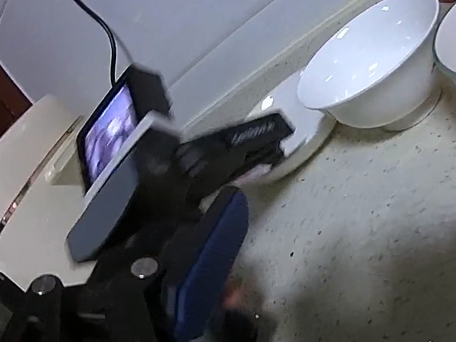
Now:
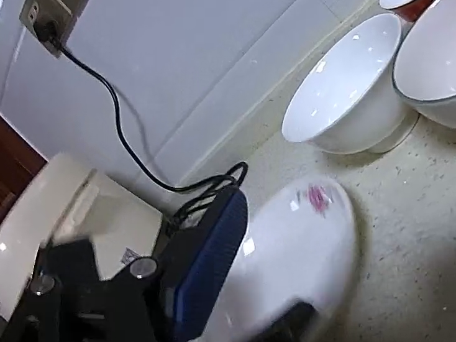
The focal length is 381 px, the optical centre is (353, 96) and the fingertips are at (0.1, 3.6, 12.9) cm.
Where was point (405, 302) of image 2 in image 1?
[424, 288]
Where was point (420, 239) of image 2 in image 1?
[442, 222]
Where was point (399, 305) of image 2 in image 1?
[417, 291]
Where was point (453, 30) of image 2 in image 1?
out of view
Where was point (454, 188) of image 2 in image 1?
out of view
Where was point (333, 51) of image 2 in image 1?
[357, 21]
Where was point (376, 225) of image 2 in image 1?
[391, 204]
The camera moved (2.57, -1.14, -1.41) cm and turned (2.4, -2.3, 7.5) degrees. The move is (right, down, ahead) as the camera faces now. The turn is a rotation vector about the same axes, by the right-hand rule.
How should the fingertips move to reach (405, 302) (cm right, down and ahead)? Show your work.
Match in image 1: (424, 288)
Lens distortion: large, but it mostly cancels out here
With the camera's turn undone = (424, 288) rotated by (-2.4, 2.3, -7.5) degrees = (468, 298)
Disparity in x = 468 - 405 = 63 px
Pixels from centre = 468 - 353 = 115 px
Depth = (focal length × move right - pixels from centre × move ahead) / disparity = (381 × 2.57 - 115 × (-1.41)) / 63 = (979.17 - (-162.15)) / 63 = 1141.32 / 63 = 18.1 cm
Right of the camera ≈ 2.8 cm
Down from the camera ≈ 11.1 cm
Offset = (right, down, depth) - fingertips = (2.8, 11.1, 18.1) - (0.1, 3.6, 12.9) = (2.7, 7.5, 5.2) cm
Would closing now pinch that exact spot? no
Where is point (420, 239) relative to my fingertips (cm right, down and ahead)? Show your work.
Match in image 1: (442, 222)
Lens distortion: large, but it mostly cancels out here
With the camera's turn undone = (442, 222) rotated by (-2.4, 2.3, -7.5) degrees = (477, 227)
Disparity in x = 477 - 420 = 57 px
Pixels from centre = 477 - 353 = 124 px
Depth = (focal length × move right - pixels from centre × move ahead) / disparity = (381 × 2.57 - 124 × (-1.41)) / 57 = (979.17 - (-174.84)) / 57 = 1154.01 / 57 = 20.2 cm
Right of the camera ≈ 3.8 cm
Down from the camera ≈ 8.1 cm
Offset = (right, down, depth) - fingertips = (3.8, 8.1, 20.2) - (0.1, 3.6, 12.9) = (3.7, 4.5, 7.3) cm
Would closing now pinch that exact spot? no
